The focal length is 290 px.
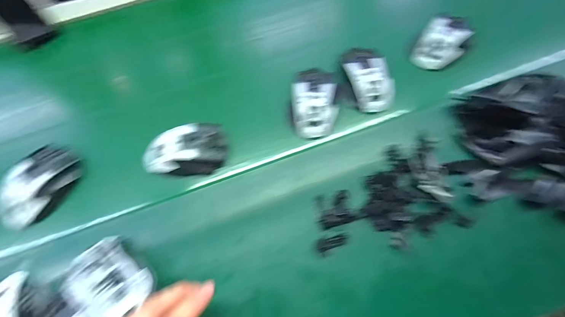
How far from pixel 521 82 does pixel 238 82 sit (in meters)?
0.69

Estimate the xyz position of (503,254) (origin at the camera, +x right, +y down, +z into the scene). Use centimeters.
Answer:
(28.6, 12.4, 37.1)

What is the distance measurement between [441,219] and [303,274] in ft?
0.63

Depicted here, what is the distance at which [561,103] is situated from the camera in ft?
1.30

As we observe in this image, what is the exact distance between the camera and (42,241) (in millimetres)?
400

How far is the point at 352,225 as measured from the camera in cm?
37.5

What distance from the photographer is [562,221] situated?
1.189ft

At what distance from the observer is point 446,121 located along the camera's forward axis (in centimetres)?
42.6

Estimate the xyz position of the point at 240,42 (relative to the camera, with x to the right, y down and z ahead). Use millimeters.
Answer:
(-120, -337, 830)

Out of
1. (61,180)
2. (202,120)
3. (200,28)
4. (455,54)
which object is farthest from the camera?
(202,120)

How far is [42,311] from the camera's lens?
33.9 cm

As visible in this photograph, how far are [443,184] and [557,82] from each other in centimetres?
22.7

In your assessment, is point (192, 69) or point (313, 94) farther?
point (192, 69)

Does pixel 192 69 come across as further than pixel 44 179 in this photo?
Yes

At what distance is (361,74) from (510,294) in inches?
13.71

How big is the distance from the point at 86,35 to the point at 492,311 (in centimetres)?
92.2

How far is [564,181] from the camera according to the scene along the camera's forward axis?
1.230 ft

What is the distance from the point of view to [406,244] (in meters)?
0.36

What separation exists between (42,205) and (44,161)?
6.1 centimetres

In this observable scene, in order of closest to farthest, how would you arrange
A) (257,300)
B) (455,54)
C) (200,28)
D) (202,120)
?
1. (257,300)
2. (455,54)
3. (200,28)
4. (202,120)

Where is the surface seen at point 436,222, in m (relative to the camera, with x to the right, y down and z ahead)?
(0.198, 0.083, 0.370)

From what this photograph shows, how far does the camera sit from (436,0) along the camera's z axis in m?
1.20

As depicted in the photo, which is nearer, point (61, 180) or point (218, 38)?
point (61, 180)
